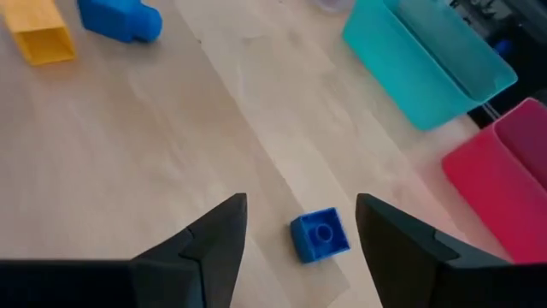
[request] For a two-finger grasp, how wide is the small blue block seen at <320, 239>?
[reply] Around 3.7 cm, I'd say.
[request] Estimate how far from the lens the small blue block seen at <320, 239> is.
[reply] Its depth is about 19.5 cm.
